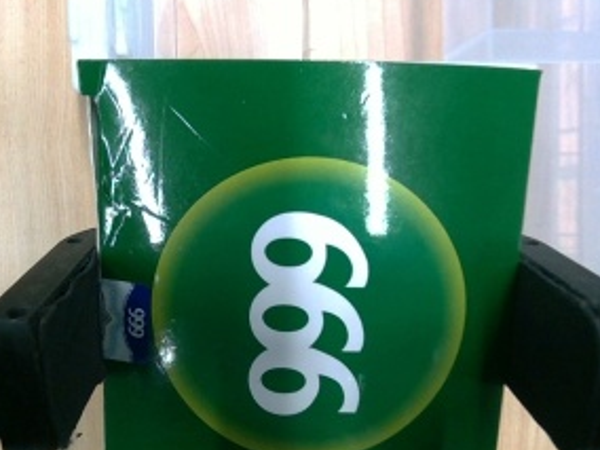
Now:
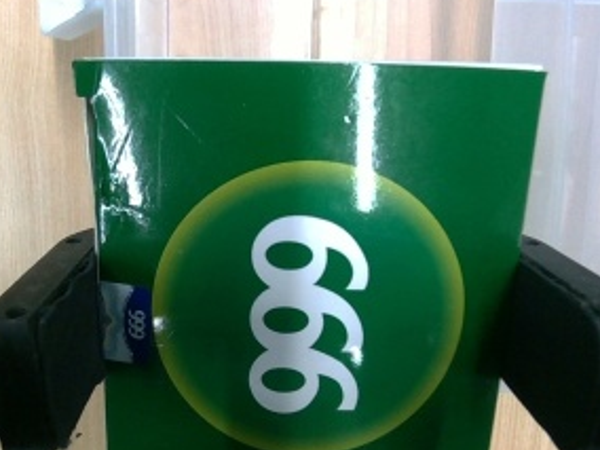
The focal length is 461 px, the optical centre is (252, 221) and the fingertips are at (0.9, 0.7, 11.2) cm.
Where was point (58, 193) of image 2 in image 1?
[82, 223]
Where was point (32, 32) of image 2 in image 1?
[59, 83]
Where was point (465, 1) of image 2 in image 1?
[433, 50]
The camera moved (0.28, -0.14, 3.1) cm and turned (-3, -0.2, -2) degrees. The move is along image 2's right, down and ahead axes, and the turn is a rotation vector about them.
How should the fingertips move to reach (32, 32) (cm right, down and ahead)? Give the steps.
Match in image 1: (59, 83)
Lens distortion: small
Corrected for the turn = (59, 83) rotated by (3, 0.2, 2) degrees = (63, 50)
Disparity in x = 63 - 32 = 31 px
Pixels from centre = 63 - 252 = -189 px
Depth = (focal length * move right - pixels from centre * move ahead) / disparity = (461 * 0.28 - (-189) * 3.1) / 31 = (129.08 - (-585.9)) / 31 = 714.98 / 31 = 23.1 cm
Right of the camera: about -11.1 cm
Down from the camera: about -9.6 cm
From the fingertips = (right, down, depth) - fingertips = (-11.1, -9.6, 23.1) - (0.9, 0.7, 11.2) = (-12.0, -10.3, 11.9) cm
Would the fingertips close on that exact spot? no
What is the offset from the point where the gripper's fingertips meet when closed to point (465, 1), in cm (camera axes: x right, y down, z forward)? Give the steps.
Match in image 1: (433, 50)
Lens distortion: small, but the point shifts too little to triangulate reliably
Depth by eye: about 24.0 cm
Right of the camera: about 11.2 cm
Down from the camera: about -11.6 cm
From the fingertips = (right, down, depth) - fingertips = (11.2, -11.6, 24.0) - (0.9, 0.7, 11.2) = (10.3, -12.3, 12.8) cm
Would the fingertips close on that exact spot? no
